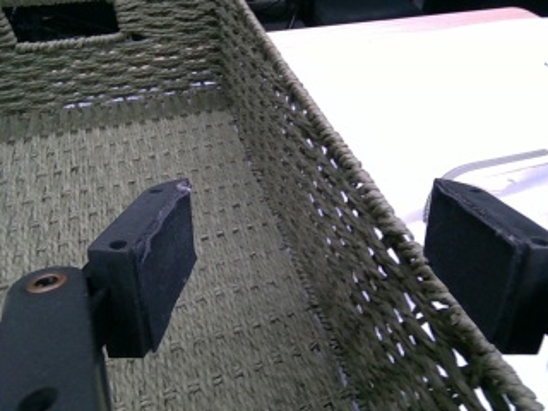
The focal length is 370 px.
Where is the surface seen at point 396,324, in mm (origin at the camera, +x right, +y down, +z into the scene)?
(48, 47, 144)

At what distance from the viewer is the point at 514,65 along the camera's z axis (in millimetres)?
484

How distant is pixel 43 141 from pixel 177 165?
119 mm

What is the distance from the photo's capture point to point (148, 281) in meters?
0.078

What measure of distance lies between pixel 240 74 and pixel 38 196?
180 mm

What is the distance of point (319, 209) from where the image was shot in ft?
0.647

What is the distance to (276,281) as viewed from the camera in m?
0.244

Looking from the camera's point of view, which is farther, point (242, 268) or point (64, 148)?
point (64, 148)

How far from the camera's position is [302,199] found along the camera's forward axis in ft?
0.718

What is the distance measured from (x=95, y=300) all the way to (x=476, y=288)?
0.082 metres

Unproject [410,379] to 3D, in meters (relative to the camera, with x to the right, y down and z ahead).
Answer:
(0.053, 0.068, 0.143)

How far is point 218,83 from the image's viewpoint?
1.229ft

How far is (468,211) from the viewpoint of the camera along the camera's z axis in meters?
0.087

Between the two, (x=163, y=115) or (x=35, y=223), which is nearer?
(x=35, y=223)

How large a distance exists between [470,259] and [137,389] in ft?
0.604

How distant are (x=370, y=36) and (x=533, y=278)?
0.525 m

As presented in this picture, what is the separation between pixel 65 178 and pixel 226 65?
16.7cm

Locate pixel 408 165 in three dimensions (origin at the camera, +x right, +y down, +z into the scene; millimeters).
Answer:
(125, -37, 340)

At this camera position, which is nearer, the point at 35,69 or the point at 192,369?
the point at 192,369

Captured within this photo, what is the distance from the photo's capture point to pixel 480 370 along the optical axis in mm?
106

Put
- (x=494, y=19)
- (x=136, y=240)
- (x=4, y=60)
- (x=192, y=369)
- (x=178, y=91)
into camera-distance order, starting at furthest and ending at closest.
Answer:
(x=494, y=19) → (x=178, y=91) → (x=4, y=60) → (x=192, y=369) → (x=136, y=240)

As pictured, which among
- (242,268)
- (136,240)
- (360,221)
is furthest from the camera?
(242,268)

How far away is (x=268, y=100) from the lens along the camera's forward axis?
0.242 meters
